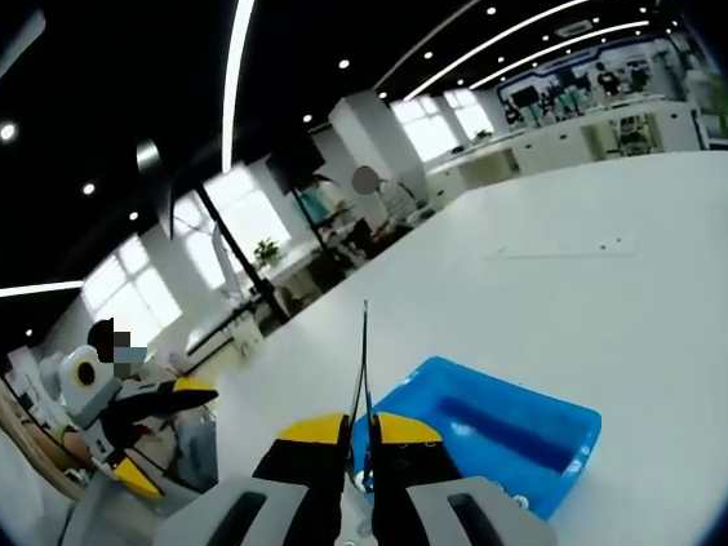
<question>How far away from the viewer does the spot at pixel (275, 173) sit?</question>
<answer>6.2 ft</answer>
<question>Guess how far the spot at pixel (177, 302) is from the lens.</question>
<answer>11.5 ft</answer>
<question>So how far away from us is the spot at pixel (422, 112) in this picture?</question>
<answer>16.5 ft</answer>
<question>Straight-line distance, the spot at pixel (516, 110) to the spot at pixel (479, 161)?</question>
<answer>8.8 ft</answer>
